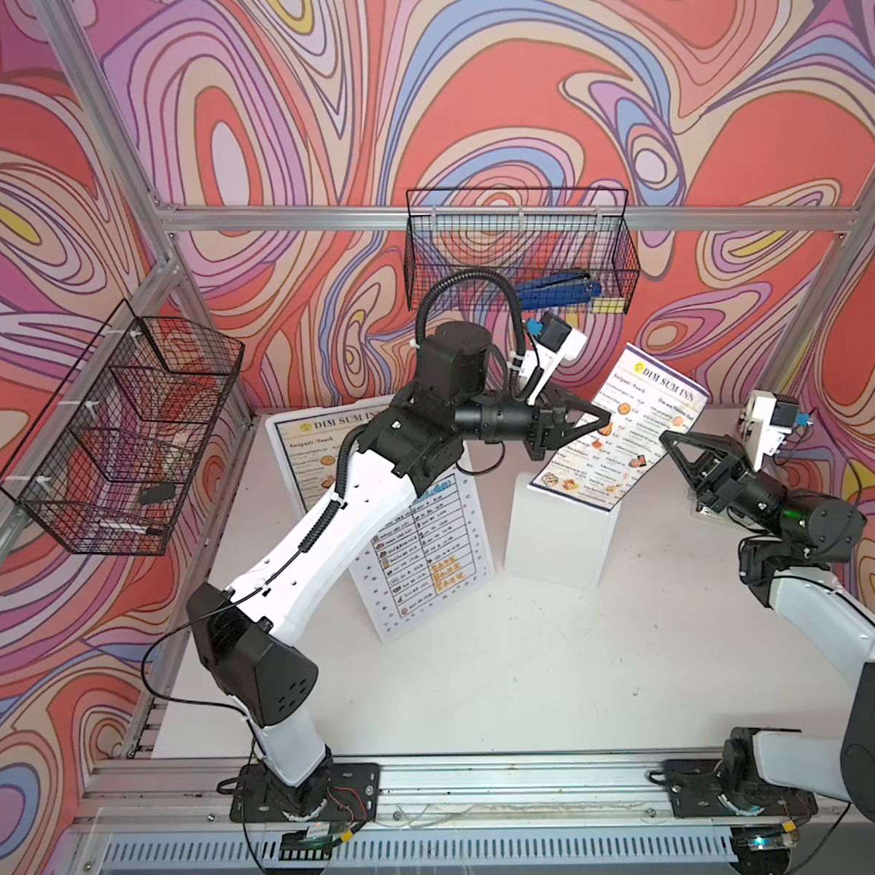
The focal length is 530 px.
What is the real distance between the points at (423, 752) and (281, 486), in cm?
46.5
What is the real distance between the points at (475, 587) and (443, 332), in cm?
54.0
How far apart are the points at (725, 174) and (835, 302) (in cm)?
33.3
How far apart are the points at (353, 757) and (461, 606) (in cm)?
28.0
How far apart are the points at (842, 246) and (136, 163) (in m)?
1.183
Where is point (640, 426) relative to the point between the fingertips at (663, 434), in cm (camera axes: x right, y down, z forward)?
-3.4, -0.8, -1.9
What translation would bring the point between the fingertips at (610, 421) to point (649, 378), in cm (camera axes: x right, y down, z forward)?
4.4, -4.9, 0.0
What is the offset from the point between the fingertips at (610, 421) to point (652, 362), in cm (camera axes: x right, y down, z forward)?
4.6, -6.6, -0.6
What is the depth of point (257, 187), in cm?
89.1
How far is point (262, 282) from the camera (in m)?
1.019
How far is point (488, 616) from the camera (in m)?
0.925
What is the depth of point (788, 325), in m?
1.098
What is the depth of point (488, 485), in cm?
84.4
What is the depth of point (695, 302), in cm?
105.7
